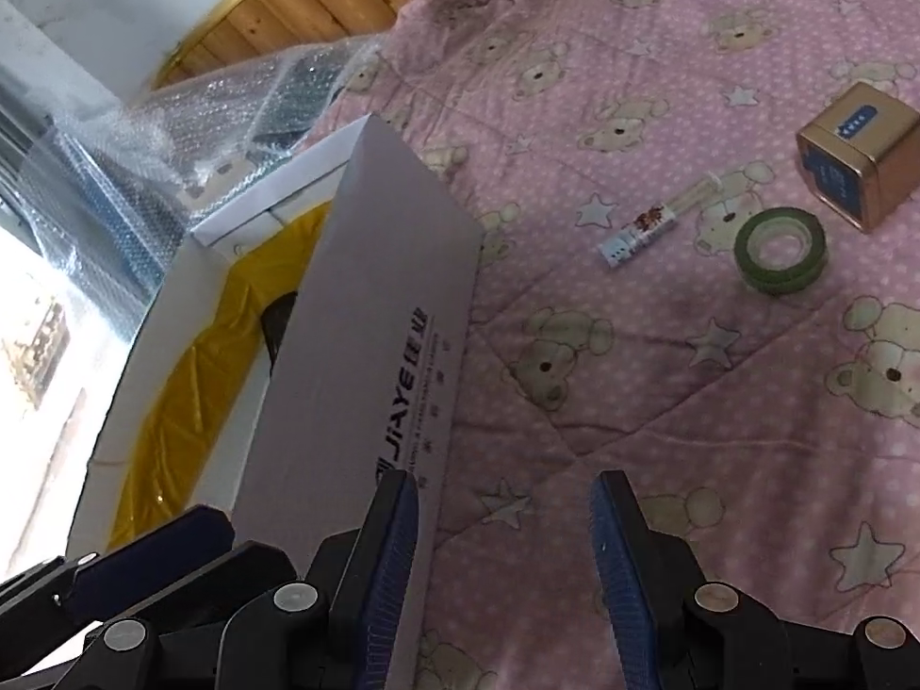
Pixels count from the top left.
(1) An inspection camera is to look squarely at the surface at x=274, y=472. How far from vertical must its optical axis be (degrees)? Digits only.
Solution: 89
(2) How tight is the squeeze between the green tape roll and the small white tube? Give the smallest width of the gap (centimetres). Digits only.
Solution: 4.1
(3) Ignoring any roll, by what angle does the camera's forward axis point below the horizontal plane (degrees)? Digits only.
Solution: 40
